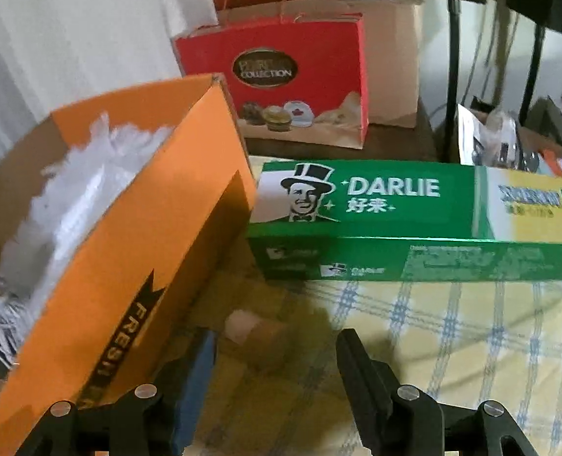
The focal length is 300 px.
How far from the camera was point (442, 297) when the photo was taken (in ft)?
0.469

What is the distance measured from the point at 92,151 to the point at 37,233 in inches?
2.49

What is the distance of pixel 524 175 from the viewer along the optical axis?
13.3 cm

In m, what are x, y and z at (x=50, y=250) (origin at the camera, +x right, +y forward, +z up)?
(-0.137, 0.140, -0.010)

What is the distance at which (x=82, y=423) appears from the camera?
0.186 ft

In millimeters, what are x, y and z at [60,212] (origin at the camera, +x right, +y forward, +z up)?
(-127, 140, 12)

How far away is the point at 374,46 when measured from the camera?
0.436 m

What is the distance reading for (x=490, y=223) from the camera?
0.393ft

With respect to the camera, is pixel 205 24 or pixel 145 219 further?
pixel 205 24

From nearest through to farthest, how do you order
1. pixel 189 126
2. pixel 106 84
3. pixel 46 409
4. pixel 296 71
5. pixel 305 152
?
pixel 46 409 → pixel 189 126 → pixel 106 84 → pixel 296 71 → pixel 305 152

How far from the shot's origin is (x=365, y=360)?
88mm

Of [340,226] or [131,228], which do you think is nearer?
[131,228]

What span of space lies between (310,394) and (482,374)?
0.088 m

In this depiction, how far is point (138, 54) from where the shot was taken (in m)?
0.342

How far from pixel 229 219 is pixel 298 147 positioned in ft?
1.336

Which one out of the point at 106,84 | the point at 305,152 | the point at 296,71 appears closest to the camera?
the point at 106,84

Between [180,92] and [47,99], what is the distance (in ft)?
0.747

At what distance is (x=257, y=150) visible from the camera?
0.572 m

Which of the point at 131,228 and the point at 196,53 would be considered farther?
the point at 196,53

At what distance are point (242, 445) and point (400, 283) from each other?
0.117 m

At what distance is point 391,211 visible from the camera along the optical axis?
0.133 metres

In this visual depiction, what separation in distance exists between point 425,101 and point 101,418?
0.948 meters

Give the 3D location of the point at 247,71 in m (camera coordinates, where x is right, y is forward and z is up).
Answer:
(-0.055, 0.465, 0.271)
